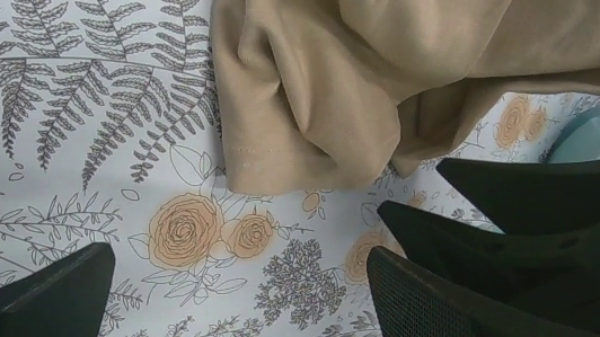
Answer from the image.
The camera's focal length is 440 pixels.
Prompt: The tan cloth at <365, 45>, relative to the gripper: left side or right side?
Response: right

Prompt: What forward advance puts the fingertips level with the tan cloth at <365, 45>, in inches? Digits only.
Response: 3.9

